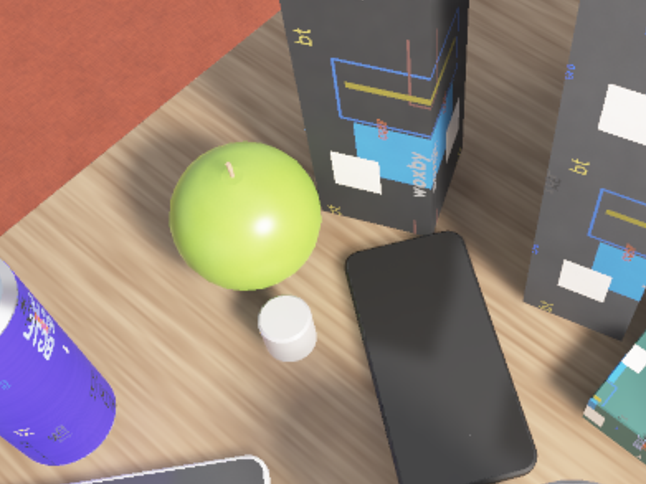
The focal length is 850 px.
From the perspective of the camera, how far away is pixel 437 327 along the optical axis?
0.458m

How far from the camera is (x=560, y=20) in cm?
57.8

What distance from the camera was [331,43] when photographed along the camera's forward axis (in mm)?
387

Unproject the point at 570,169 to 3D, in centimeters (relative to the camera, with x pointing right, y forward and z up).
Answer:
(10.5, 35.5, 3.1)

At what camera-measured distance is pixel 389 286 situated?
47.5cm

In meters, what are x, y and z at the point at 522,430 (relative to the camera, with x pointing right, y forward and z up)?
(0.101, 0.423, -0.095)

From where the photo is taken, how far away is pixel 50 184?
4.727 ft

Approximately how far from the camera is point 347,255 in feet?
1.634

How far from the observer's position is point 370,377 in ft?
1.497

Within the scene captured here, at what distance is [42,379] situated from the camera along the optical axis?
382 mm

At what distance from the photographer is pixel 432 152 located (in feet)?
1.414
